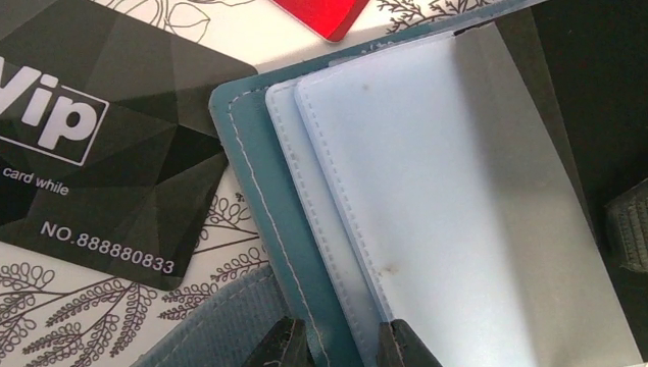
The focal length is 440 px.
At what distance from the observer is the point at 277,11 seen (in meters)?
0.106

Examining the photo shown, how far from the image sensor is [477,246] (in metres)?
0.097

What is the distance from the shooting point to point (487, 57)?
98 millimetres

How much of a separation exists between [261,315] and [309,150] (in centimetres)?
3.7

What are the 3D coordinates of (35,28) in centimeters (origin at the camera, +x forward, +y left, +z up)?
(9.4, 6.1, 3.3)

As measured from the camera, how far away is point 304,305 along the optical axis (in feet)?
0.310

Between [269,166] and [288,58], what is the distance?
0.093 ft

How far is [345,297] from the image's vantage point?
95 millimetres

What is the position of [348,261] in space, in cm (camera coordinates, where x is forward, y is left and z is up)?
(9.5, -0.5, -1.7)

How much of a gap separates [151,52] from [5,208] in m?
0.044

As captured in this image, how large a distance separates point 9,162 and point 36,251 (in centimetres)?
1.9

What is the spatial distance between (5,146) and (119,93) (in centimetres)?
2.5

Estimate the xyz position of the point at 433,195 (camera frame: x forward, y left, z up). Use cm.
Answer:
(9.6, -2.4, -0.3)

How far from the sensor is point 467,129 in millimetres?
98

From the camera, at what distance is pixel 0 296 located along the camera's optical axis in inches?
3.48

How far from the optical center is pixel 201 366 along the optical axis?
0.307 ft

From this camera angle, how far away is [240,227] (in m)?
0.100

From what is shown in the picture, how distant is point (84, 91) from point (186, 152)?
0.025 metres
